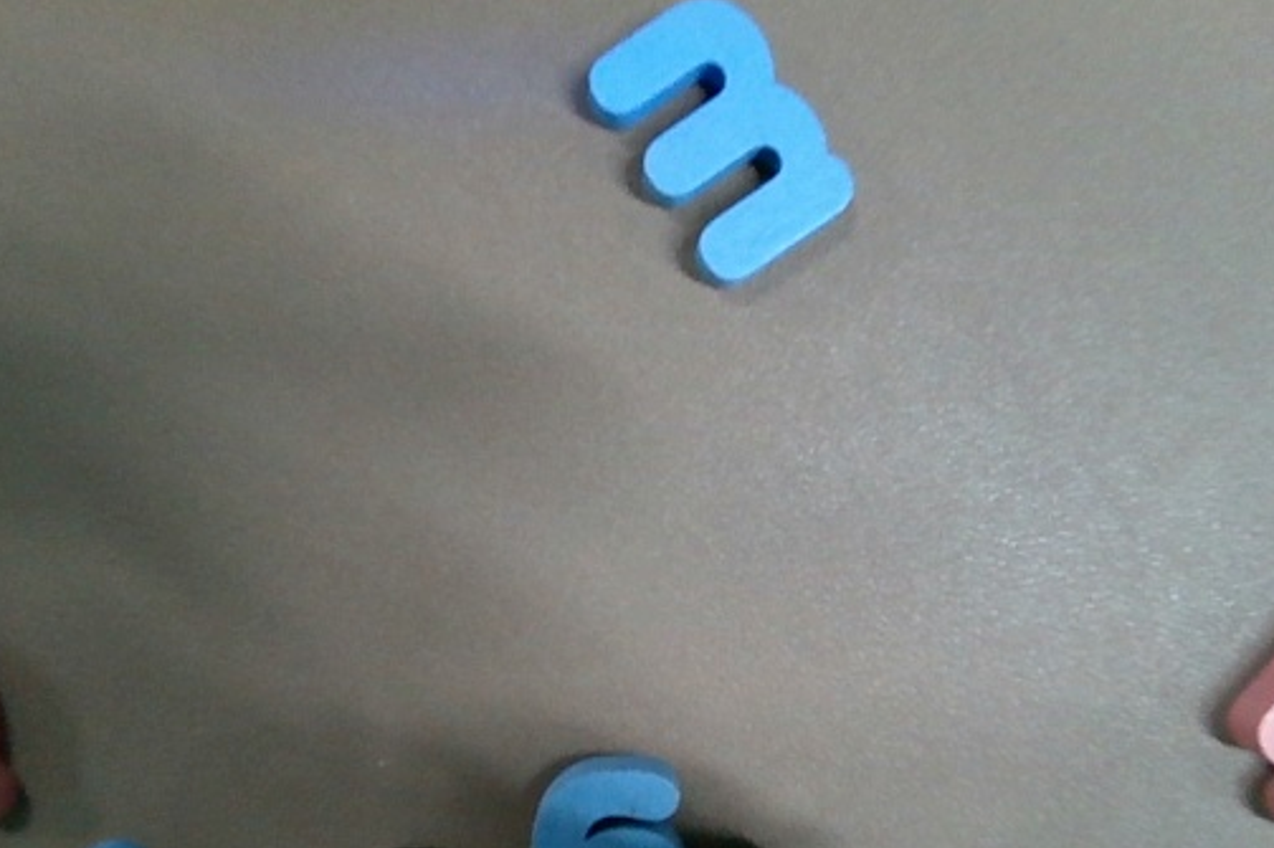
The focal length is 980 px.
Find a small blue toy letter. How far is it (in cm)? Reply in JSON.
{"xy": [710, 44], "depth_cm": 13.6}
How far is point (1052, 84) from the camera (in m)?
0.14
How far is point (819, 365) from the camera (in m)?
0.15
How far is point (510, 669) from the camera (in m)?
0.15
